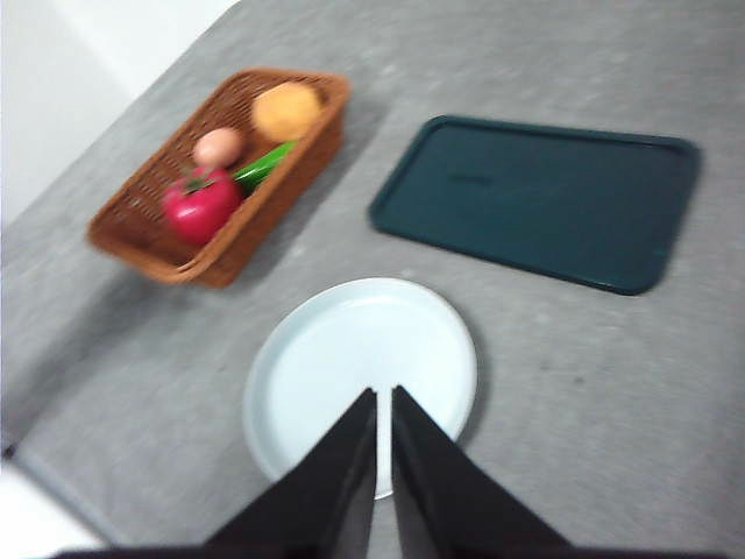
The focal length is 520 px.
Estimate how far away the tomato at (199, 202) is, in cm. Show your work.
Physical size ≈ 7.8 cm
Edge pixels: (173, 229), (228, 174)
Size in pixels = √((228 - 173)² + (229 - 174)²) = 78 px
Distance = focal length · physical size / size in pixels = 520 · 7.8 / 78 = 52.0 cm
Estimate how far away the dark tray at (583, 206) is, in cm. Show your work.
Physical size ≈ 26.5 cm
Edge pixels: (404, 154), (679, 223)
Size in pixels = √((679 - 404)² + (223 - 154)²) = 284 px
Distance = focal length · physical size / size in pixels = 520 · 26.5 / 284 = 48.5 cm
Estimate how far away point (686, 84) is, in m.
0.492
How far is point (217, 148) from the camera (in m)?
0.599
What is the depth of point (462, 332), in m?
0.400
